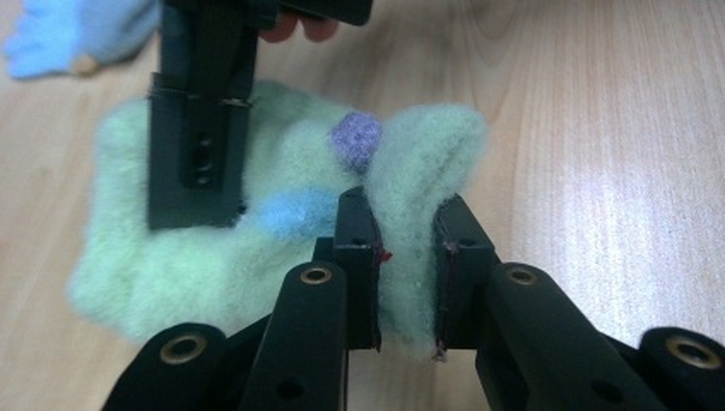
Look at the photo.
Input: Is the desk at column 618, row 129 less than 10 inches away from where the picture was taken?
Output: Yes
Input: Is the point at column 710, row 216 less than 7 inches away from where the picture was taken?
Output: Yes
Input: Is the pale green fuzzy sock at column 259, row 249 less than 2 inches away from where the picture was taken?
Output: No
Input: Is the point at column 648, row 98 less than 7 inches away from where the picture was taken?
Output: Yes
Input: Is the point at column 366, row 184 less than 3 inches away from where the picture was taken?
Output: No
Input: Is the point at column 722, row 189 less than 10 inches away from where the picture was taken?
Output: Yes
